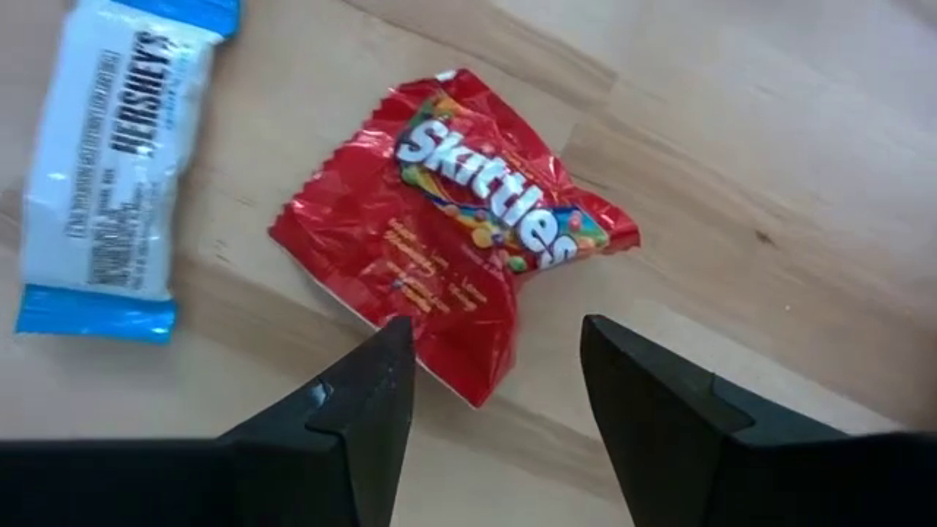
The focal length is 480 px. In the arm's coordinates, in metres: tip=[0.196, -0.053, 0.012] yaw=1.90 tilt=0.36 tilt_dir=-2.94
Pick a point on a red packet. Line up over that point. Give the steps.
Red packet: pixel (469, 255)
Spot straight below the gripper: (506, 334)
Offset right in the image ≈ -0.009 m
Offset up in the image ≈ 0.019 m
Image right, in the arm's axes = (cos(yaw), sin(yaw)) = (cos(1.90), sin(1.90)) = (-0.323, 0.946)
Image up, in the arm's axes = (-sin(yaw), cos(yaw)) = (-0.946, -0.323)
Move = offset right × image right + offset up × image up = -0.009 × (-0.323, 0.946) + 0.019 × (-0.946, -0.323) = (-0.015, -0.015) m
New position = tip + move = (0.196, -0.053) + (-0.015, -0.015) = (0.181, -0.068) m
Distance to move = √((-0.015)² + (-0.015)²) = 0.021 m
Lined up to begin with (within 0.02 m)? 0.021 ≥ 0.02, so no
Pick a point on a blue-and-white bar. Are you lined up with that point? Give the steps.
Blue-and-white bar: pixel (126, 154)
Spot straight below the gripper: (506, 334)
Offset right in the image ≈ -0.092 m
Offset up in the image ≈ 0.044 m
Image right, in the arm's axes = (cos(yaw), sin(yaw)) = (cos(1.90), sin(1.90)) = (-0.323, 0.946)
Image up, in the arm's axes = (-sin(yaw), cos(yaw)) = (-0.946, -0.323)
Move = offset right × image right + offset up × image up = -0.092 × (-0.323, 0.946) + 0.044 × (-0.946, -0.323) = (-0.012, -0.101) m
New position = tip + move = (0.196, -0.053) + (-0.012, -0.101) = (0.184, -0.154) m
Distance to move = √((-0.012)² + (-0.101)²) = 0.102 m
Lined up (within 0.02 m)? 0.102 ≥ 0.02, so no
